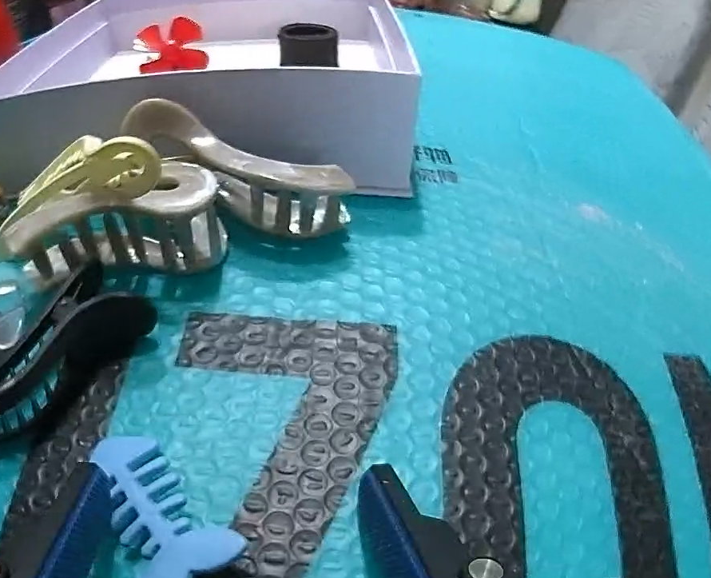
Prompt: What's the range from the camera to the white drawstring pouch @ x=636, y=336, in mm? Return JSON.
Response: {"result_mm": null}

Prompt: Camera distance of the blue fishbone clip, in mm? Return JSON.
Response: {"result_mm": 102}

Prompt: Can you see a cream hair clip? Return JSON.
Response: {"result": true}

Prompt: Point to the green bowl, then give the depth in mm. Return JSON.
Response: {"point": null, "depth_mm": null}

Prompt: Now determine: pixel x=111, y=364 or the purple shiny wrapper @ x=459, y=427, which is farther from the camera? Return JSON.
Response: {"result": null}

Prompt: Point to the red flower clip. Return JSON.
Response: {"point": [170, 45]}

